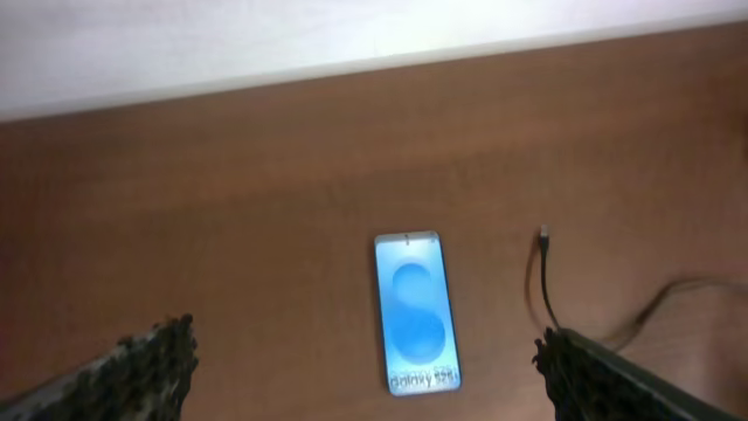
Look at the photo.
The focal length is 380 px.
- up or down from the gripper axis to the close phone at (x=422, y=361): down
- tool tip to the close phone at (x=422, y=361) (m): 0.32
